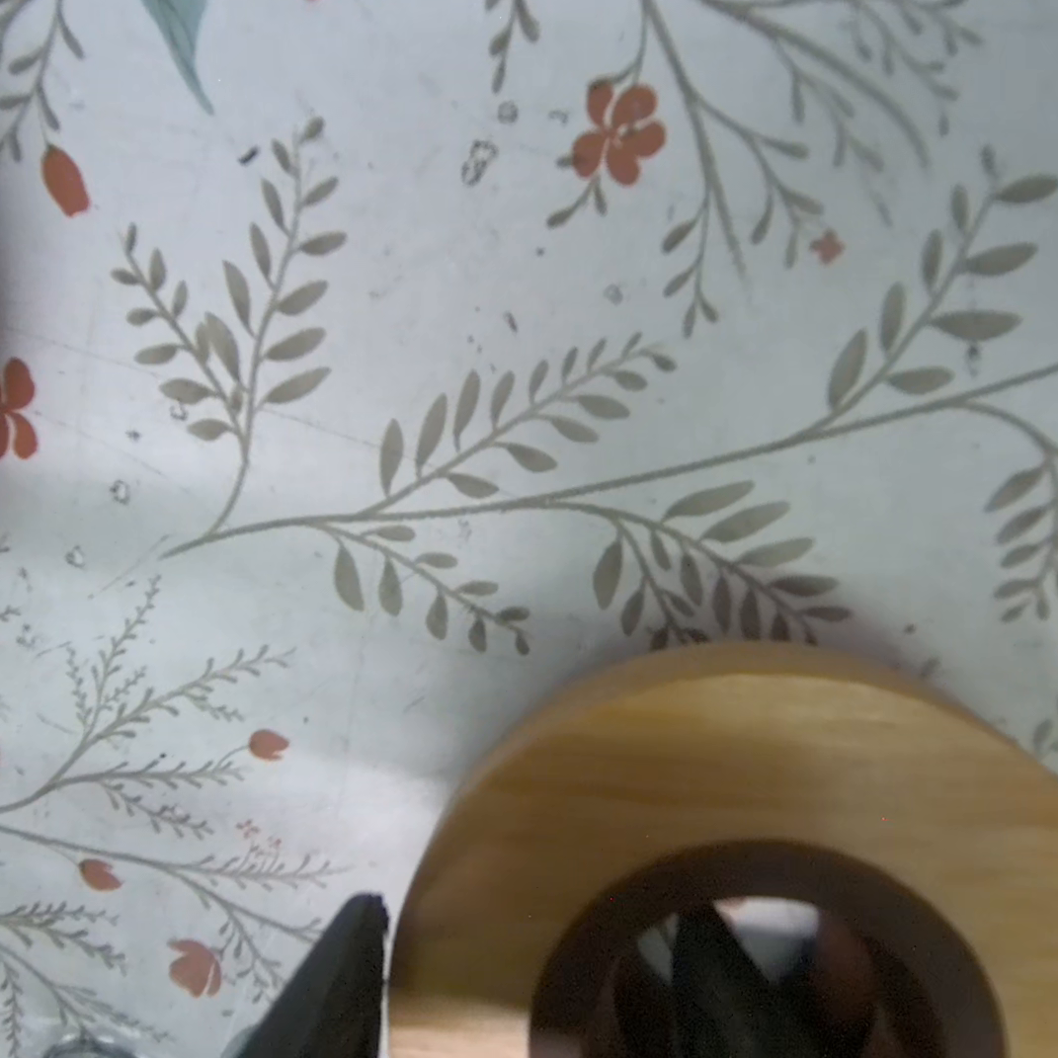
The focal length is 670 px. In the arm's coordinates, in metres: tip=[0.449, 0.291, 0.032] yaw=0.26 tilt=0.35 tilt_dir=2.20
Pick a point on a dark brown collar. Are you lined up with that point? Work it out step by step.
Dark brown collar: at (967, 1023)
Where the gripper would land: (522, 933)
Error right in the image ~ 0.056 m
Error up in the image ~ -0.002 m
Image right, in the arm's axes = (cos(yaw), sin(yaw)) = (cos(0.26), sin(0.26)) = (0.966, 0.257)
Image up, in the arm's axes = (-sin(yaw), cos(yaw)) = (-0.257, 0.966)
Move = error right * image right + error up * image up = 0.056 * (0.966, 0.257) + (-0.002) * (-0.257, 0.966) = (0.055, 0.012) m
Goal = tip + move = (0.449, 0.291) + (0.055, 0.012) = (0.504, 0.303) m
Length of the move = sqrt(0.055**2 + 0.012**2) = 0.056 m
Lined up (within 0.02 m)? 0.056 >= 0.02, so no
